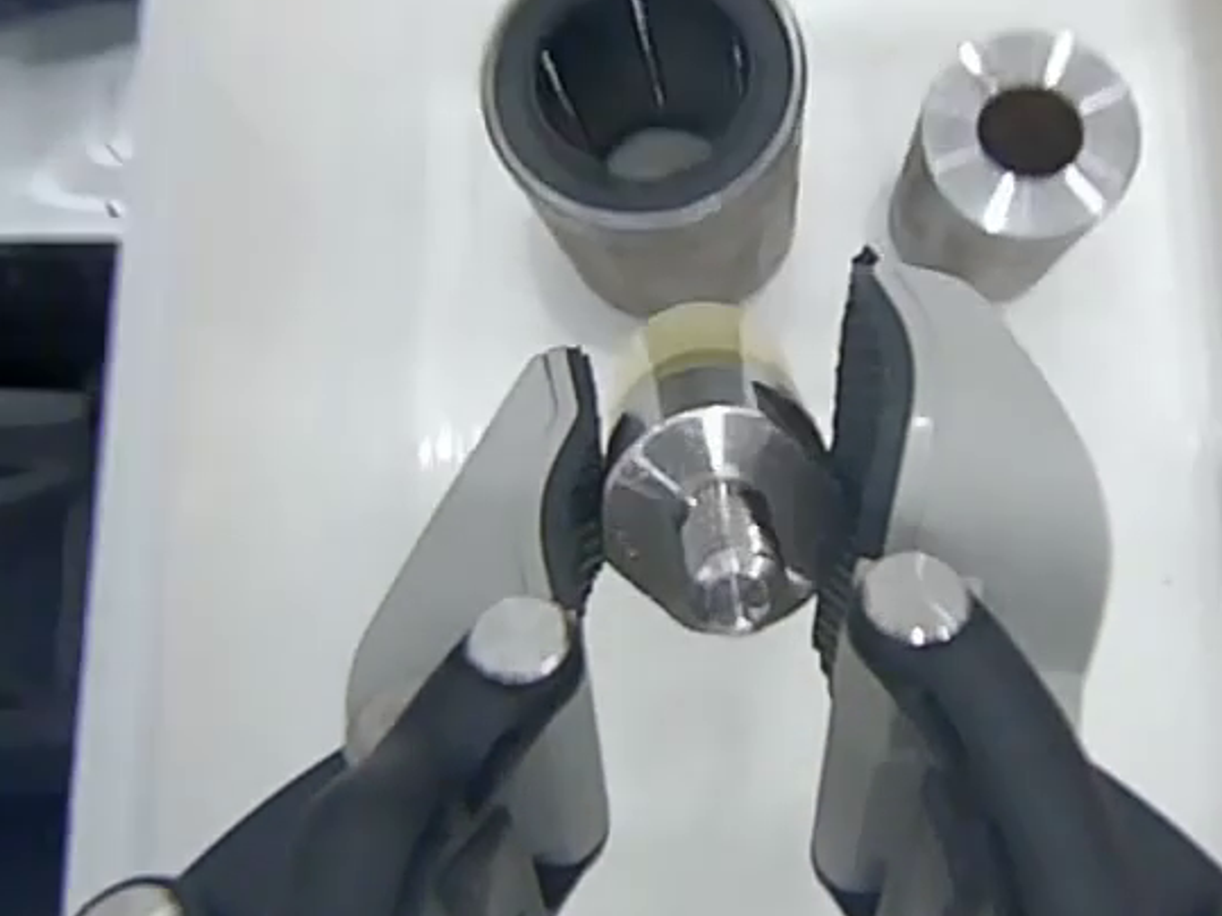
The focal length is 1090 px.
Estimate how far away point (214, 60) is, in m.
0.152
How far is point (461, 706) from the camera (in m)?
0.083
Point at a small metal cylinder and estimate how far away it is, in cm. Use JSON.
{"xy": [1030, 137], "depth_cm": 18.9}
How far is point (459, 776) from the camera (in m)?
0.079
